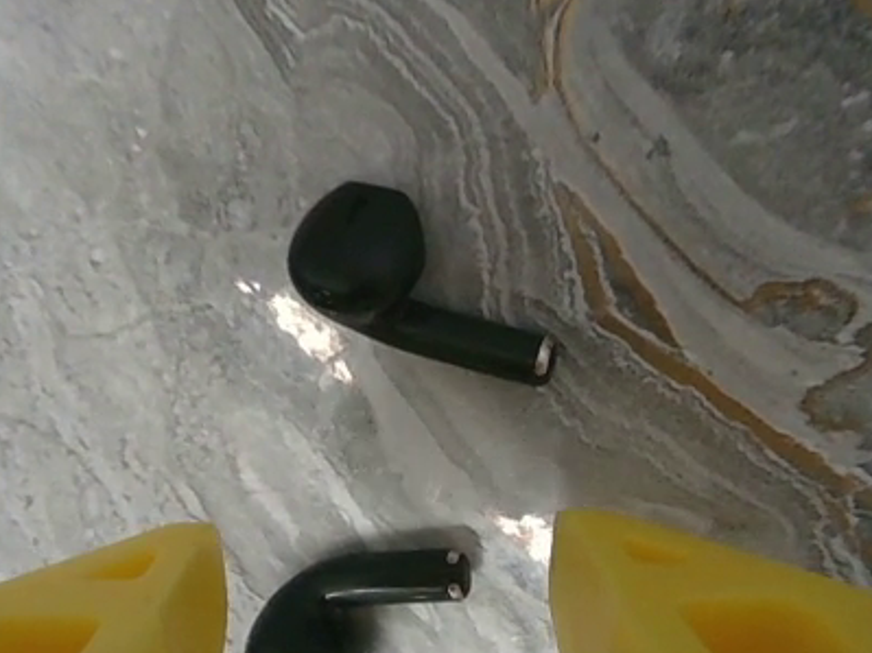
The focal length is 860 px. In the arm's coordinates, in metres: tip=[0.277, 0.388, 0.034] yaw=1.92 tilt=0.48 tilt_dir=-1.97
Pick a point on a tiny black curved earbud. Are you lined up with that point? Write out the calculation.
Tiny black curved earbud: pixel (357, 258)
Where the gripper would land: (430, 495)
Gap right in the image ≈ -0.005 m
Gap up in the image ≈ 0.032 m
Image right, in the arm's axes = (cos(yaw), sin(yaw)) = (cos(1.92), sin(1.92)) = (-0.342, 0.940)
Image up, in the arm's axes = (-sin(yaw), cos(yaw)) = (-0.940, -0.342)
Move = gap right × image right + gap up × image up = -0.005 × (-0.342, 0.940) + 0.032 × (-0.940, -0.342) = (-0.028, -0.016) m
Goal = tip + move = (0.277, 0.388) + (-0.028, -0.016) = (0.249, 0.372) m
Length of the move = √((-0.028)² + (-0.016)²) = 0.032 m
Lined up (within 0.02 m)? 0.032 ≥ 0.02, so no
